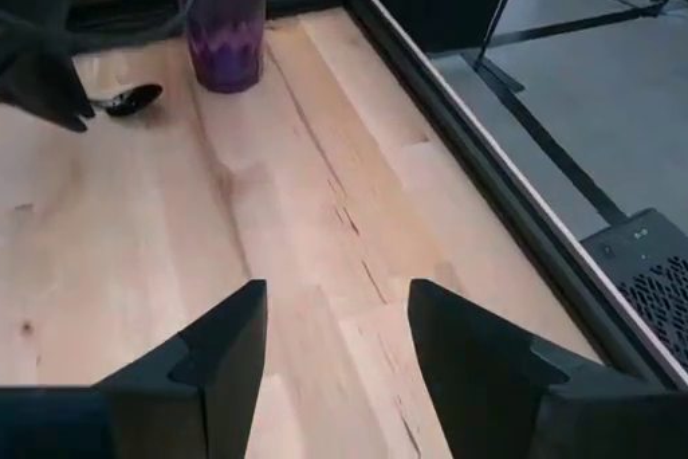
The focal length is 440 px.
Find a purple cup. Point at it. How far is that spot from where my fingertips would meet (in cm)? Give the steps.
Where the fingertips would meet: pixel (338, 294), depth: about 10.9 cm
Purple cup: pixel (227, 15), depth: about 33.3 cm
Ahead = object depth - fingertip depth = 33.3 - 10.9 = 22.4 cm
Right of the fingertips: about -6.3 cm
Down from the fingertips: about -17.6 cm
Straight-line distance = sqrt(ahead^2 + right^2 + down^2) = sqrt(22.4^2 + (-6.3)^2 + (-17.6)^2) = 29.2 cm
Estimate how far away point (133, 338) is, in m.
0.26
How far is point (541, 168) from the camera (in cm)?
140.6
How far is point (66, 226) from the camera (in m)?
0.30
